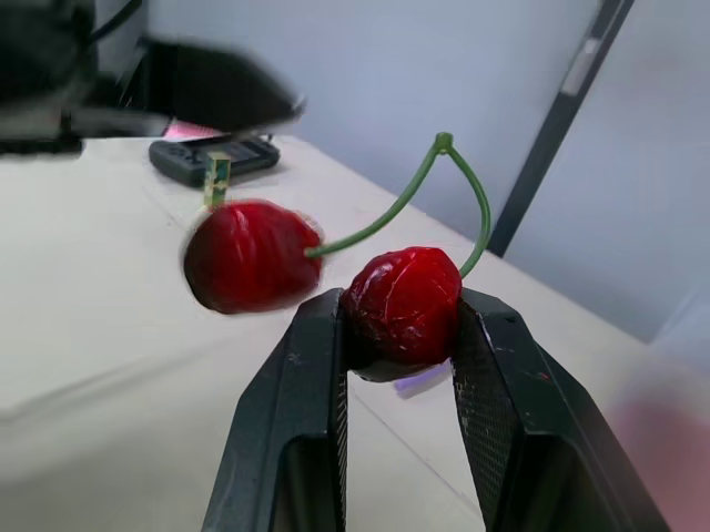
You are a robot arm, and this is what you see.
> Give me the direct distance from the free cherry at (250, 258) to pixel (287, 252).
1.0 centimetres
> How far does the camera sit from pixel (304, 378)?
6.5 centimetres
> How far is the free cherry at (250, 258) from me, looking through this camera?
8.9 centimetres
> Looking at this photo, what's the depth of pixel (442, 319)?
8.4 centimetres
